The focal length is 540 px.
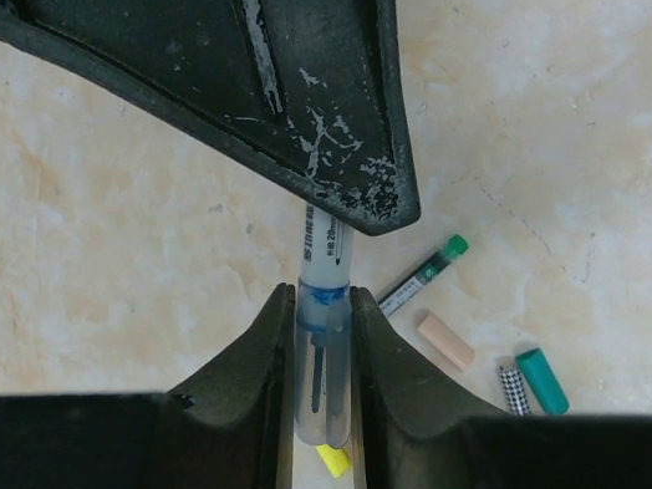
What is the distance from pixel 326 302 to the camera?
4.74 inches

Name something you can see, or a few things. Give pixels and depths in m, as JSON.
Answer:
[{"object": "pen", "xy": [324, 291], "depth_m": 0.120}]

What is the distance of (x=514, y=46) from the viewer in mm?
240

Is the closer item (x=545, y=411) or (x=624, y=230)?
(x=545, y=411)

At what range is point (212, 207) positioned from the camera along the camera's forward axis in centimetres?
32.0

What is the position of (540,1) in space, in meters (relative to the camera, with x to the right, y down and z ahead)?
(0.094, -0.106, 0.232)

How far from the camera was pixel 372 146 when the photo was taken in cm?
10.3

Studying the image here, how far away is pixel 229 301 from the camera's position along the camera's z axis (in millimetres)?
325

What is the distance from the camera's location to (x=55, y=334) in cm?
39.4

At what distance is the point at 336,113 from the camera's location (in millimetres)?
99

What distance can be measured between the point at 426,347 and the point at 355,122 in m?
0.199

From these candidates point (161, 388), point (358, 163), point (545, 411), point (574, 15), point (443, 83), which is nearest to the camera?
point (545, 411)

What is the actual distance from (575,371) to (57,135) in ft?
1.138

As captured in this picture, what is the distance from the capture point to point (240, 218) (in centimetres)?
31.2

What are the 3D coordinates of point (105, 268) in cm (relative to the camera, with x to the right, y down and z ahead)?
(-15.0, 1.6, 36.3)

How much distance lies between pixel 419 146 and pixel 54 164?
257 millimetres

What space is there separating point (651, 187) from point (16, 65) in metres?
0.397

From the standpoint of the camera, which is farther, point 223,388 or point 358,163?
point 358,163
